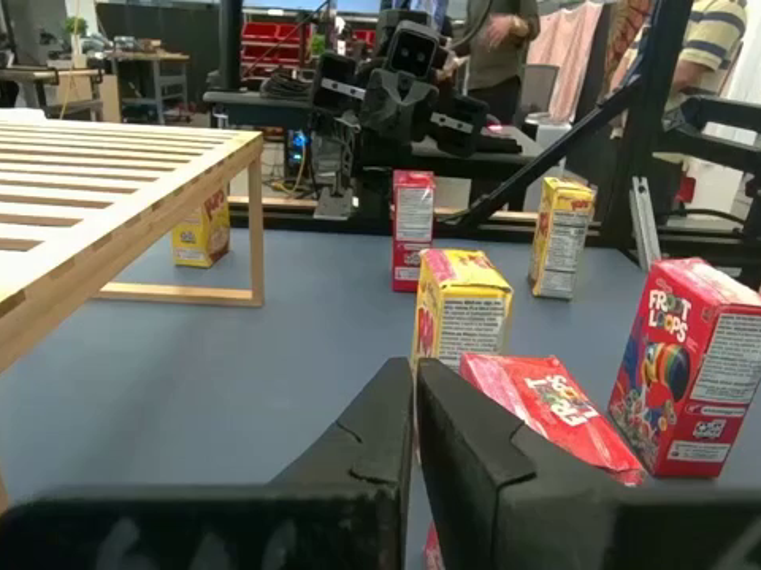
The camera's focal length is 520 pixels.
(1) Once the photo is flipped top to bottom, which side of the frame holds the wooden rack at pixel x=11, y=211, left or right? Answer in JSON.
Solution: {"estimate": "left"}
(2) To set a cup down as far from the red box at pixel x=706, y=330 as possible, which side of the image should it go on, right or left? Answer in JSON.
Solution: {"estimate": "left"}
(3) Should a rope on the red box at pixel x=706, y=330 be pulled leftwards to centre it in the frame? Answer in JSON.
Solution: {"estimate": "yes"}
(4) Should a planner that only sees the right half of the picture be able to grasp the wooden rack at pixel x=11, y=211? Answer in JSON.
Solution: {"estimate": "no"}
